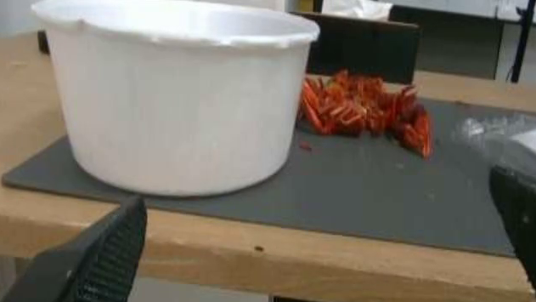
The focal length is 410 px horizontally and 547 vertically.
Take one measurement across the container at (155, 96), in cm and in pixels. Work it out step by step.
Real span ≈ 17.7 cm
Edge pixels: (58, 91), (298, 104)
Span in the image = √((298 - 58)² + (104 - 91)²) = 240 px
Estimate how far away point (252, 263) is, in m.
0.256
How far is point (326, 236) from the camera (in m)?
0.278
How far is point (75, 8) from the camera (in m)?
0.364
